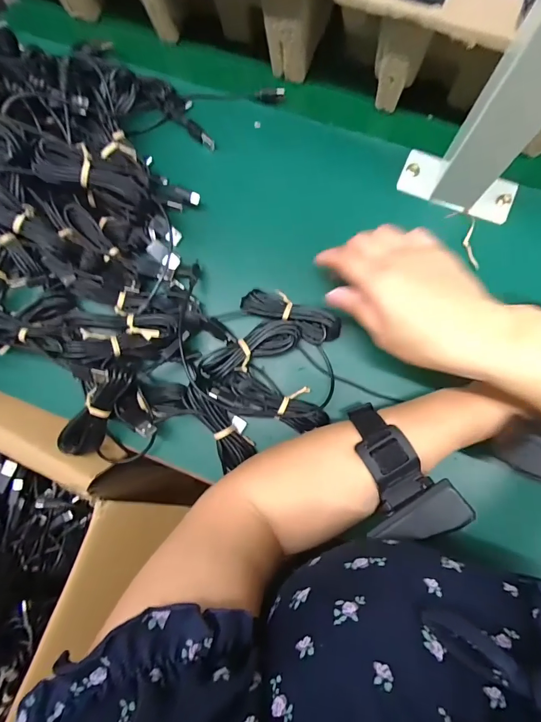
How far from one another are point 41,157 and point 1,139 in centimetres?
3.5

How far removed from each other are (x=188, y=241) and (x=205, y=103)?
0.452ft

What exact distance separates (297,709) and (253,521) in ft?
0.362

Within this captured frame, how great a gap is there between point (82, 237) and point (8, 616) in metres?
0.373

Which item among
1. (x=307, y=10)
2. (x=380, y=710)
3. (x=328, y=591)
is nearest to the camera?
(x=380, y=710)

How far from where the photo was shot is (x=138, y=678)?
15.9cm

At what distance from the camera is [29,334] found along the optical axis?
319 millimetres

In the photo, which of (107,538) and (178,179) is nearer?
(107,538)

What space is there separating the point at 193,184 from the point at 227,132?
61 mm

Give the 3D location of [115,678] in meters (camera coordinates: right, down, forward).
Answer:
(-0.065, 0.133, 0.162)

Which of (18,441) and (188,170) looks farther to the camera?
(188,170)

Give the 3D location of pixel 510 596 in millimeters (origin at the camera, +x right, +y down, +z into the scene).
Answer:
(129, 127, 208)

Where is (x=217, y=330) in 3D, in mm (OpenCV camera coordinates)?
(-47, -27, 344)

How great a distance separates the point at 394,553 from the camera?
0.217 meters

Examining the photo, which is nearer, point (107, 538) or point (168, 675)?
point (168, 675)

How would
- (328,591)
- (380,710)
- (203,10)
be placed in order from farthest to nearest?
1. (203,10)
2. (328,591)
3. (380,710)

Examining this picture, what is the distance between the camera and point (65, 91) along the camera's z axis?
1.051ft

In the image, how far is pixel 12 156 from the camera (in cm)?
30.3

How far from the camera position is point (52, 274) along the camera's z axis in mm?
338

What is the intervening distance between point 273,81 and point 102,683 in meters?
0.471

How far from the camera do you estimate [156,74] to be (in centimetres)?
37.7

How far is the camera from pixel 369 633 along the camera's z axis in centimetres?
17.1

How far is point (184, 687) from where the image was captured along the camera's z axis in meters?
0.154
